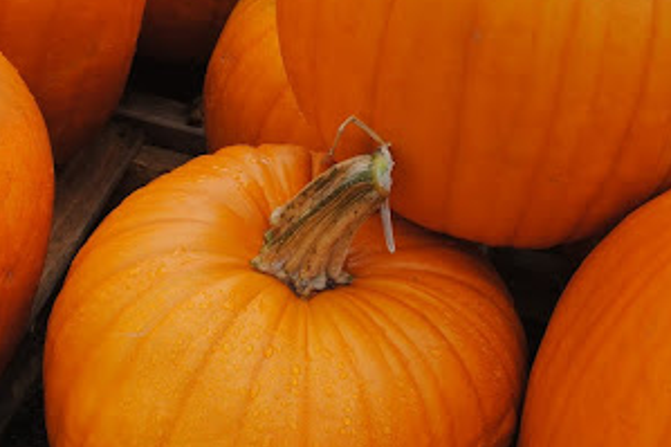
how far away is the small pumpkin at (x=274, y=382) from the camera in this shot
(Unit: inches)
40.5
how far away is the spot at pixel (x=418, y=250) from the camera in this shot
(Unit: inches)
45.1
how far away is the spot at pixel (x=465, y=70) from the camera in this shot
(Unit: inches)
40.4
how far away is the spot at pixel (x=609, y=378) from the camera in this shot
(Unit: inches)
39.0
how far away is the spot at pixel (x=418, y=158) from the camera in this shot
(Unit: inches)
42.2
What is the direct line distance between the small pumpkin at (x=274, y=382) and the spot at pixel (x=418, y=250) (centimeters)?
15.8
